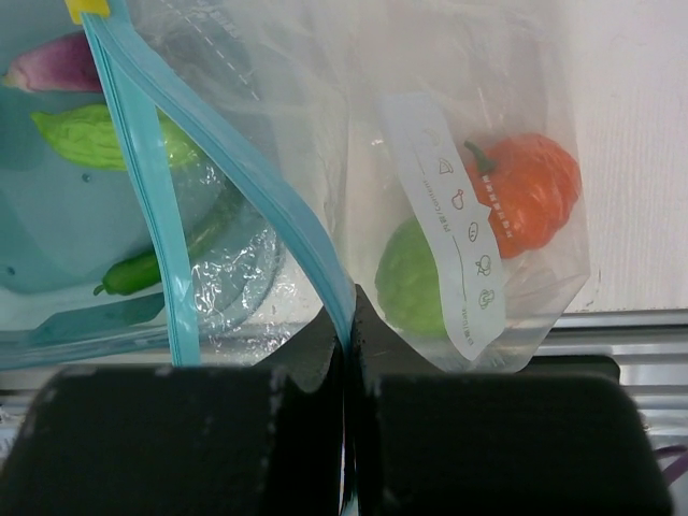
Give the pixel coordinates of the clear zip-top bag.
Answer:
(355, 97)

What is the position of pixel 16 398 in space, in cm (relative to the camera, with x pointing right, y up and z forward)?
(-34.3, -14.7, 42.5)

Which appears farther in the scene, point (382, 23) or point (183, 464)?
point (382, 23)

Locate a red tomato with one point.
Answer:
(527, 191)

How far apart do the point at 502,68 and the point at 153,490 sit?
349mm

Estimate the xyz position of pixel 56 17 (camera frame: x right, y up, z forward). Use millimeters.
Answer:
(-224, 182, 317)

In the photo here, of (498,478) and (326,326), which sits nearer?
(498,478)

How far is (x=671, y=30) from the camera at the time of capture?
0.280 m

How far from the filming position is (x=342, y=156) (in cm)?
34.4

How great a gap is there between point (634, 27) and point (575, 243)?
15.3 cm

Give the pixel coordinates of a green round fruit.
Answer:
[414,280]

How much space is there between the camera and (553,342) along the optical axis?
0.355 m

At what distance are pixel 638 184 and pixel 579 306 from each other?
0.343ft

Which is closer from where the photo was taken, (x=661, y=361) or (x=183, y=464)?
(x=183, y=464)

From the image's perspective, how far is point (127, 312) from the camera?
37.7 centimetres

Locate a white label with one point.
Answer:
(452, 215)

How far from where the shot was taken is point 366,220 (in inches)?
13.63

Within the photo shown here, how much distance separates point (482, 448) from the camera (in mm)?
36

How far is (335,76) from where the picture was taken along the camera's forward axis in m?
0.335

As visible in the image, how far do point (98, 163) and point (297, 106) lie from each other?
0.519ft

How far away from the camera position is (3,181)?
37.5cm
